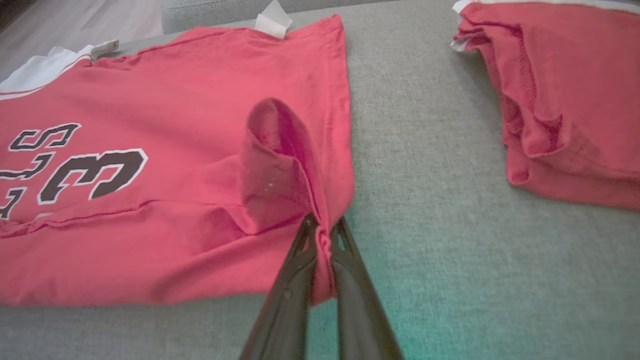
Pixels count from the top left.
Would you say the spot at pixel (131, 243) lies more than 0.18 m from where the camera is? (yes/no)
no
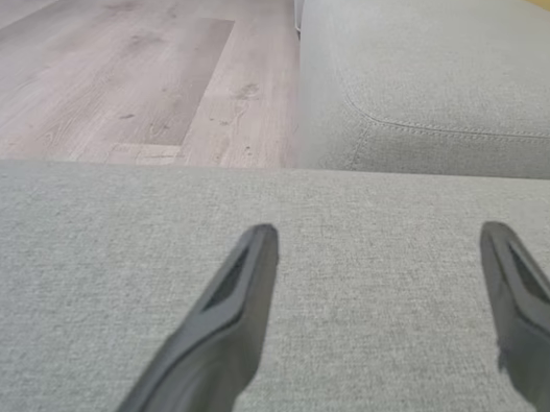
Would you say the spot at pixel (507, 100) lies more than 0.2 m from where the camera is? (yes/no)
yes
